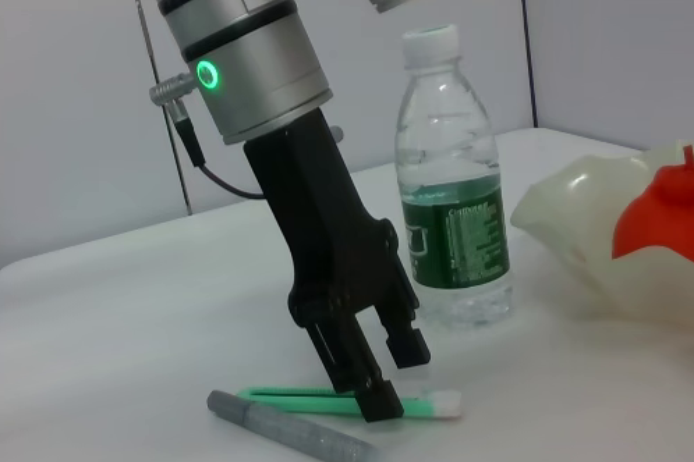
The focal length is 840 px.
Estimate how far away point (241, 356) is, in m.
0.535
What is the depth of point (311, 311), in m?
0.387
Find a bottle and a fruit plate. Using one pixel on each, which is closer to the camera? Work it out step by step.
Bottle: at (446, 150), depth ~ 48.0 cm
Fruit plate: at (570, 210), depth ~ 56.9 cm
Comparison: 48.0 < 56.9
Answer: bottle
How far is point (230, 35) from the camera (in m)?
0.353
